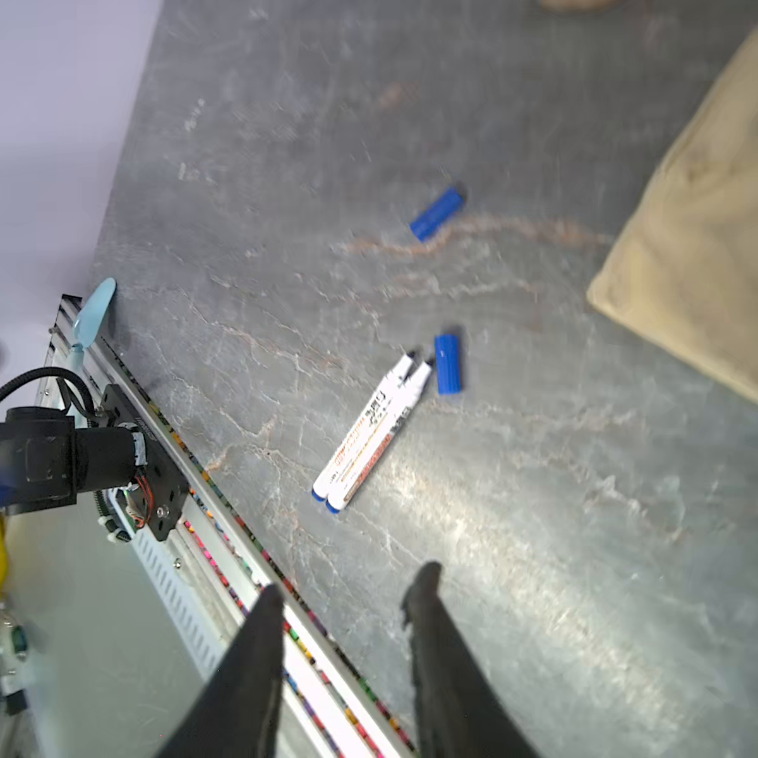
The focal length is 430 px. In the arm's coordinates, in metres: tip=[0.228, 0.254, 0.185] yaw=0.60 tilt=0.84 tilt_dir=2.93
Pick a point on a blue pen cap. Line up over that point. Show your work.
Blue pen cap: pixel (447, 340)
Spot straight below the gripper: (534, 492)
Offset right in the image ≈ -0.043 m
Offset up in the image ≈ 0.081 m
Image right, in the arm's axes = (cos(yaw), sin(yaw)) = (cos(0.60), sin(0.60)) = (0.825, 0.565)
Image up, in the arm's axes = (-sin(yaw), cos(yaw)) = (-0.565, 0.825)
Move = offset right × image right + offset up × image up = -0.043 × (0.825, 0.565) + 0.081 × (-0.565, 0.825) = (-0.081, 0.043) m
Target = tip + move = (0.228, 0.254) + (-0.081, 0.043) = (0.147, 0.297) m
Distance to move = √((-0.081)² + 0.043²) = 0.092 m
Lined up before the move (within 0.02 m)? 0.092 ≥ 0.02, so no
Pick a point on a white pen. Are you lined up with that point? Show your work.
White pen: pixel (375, 409)
Spot straight below the gripper: (534, 492)
Offset right in the image ≈ -0.094 m
Offset up in the image ≈ 0.042 m
Image right, in the arm's axes = (cos(yaw), sin(yaw)) = (cos(0.60), sin(0.60)) = (0.825, 0.565)
Image up, in the arm's axes = (-sin(yaw), cos(yaw)) = (-0.565, 0.825)
Move = offset right × image right + offset up × image up = -0.094 × (0.825, 0.565) + 0.042 × (-0.565, 0.825) = (-0.101, -0.018) m
Target = tip + move = (0.228, 0.254) + (-0.101, -0.018) = (0.127, 0.236) m
Distance to move = √((-0.101)² + (-0.018)²) = 0.103 m
Lined up (within 0.02 m)? 0.103 ≥ 0.02, so no
